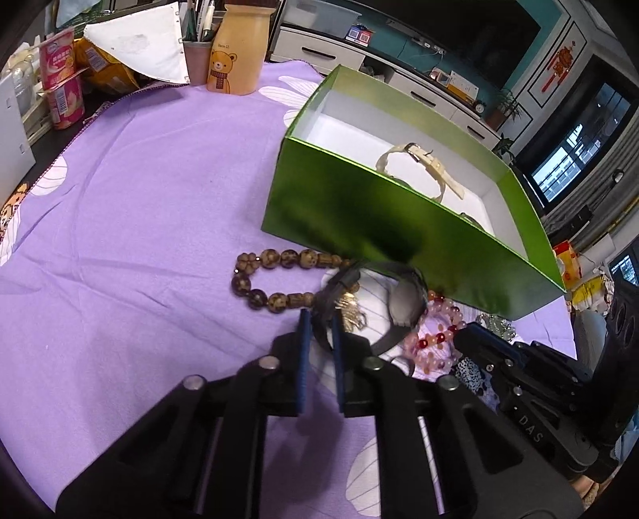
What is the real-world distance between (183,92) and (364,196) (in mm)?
270

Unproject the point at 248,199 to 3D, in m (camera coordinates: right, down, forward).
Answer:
(-0.050, -0.038, 0.167)

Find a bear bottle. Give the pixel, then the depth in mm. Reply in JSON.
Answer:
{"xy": [236, 52], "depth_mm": 198}

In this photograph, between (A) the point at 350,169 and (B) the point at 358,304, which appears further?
(B) the point at 358,304

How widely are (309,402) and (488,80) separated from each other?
100.67 inches

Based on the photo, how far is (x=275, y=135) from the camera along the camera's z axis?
22.0 cm

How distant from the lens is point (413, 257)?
149 millimetres

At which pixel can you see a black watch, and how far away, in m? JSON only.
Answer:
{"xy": [405, 304], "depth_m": 0.147}

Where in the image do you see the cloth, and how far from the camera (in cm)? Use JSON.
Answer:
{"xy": [140, 200], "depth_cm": 13.6}

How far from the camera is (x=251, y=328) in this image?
0.12m

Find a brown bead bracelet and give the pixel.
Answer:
(272, 280)

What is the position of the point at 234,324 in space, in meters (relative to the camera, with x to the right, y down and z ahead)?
(-0.045, 0.038, 0.122)

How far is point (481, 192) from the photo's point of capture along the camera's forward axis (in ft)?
1.01

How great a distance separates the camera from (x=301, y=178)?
0.12 m

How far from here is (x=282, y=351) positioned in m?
0.09

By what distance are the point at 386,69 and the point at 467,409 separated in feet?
6.48

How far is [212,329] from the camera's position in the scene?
11.6 cm

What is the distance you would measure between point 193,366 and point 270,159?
0.553 ft

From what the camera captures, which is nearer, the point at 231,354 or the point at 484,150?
the point at 231,354

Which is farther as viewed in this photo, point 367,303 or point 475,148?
point 475,148

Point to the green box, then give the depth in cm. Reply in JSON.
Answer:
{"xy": [360, 208], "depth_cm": 12.5}

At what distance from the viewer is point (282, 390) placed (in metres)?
0.07
